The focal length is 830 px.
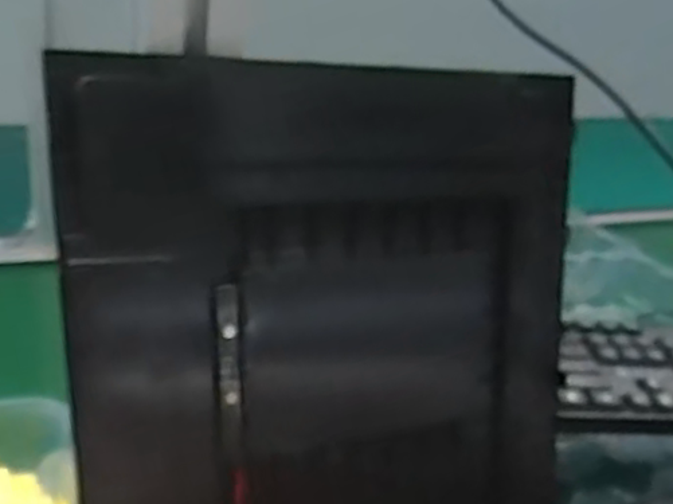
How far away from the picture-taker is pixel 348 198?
36.3 centimetres

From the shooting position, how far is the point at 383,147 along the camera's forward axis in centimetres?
36.7

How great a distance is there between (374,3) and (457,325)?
413 millimetres

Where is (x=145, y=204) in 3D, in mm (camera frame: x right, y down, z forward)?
(-72, -17, 317)

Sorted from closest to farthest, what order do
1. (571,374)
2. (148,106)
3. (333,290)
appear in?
(148,106)
(333,290)
(571,374)

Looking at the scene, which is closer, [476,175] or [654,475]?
[476,175]

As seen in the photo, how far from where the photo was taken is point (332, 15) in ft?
2.433

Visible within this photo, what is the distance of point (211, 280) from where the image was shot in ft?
1.089

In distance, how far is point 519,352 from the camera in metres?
0.415

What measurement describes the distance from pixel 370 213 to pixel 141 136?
0.105m

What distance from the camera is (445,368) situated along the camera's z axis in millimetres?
394

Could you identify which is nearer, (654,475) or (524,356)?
(524,356)

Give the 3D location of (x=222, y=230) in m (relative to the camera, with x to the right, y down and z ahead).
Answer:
(-0.045, -0.008, 0.334)

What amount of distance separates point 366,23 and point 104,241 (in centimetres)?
48.1

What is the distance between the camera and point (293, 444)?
36.0 cm

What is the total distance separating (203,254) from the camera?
32.9 cm

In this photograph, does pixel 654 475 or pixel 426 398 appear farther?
pixel 654 475

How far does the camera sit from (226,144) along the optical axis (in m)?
0.334

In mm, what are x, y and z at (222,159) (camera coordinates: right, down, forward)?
(-45, -35, 333)

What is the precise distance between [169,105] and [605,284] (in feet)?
1.938

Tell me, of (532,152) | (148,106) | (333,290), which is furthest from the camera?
(532,152)

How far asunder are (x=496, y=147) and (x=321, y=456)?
16.3cm

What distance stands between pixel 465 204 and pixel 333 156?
2.77 inches
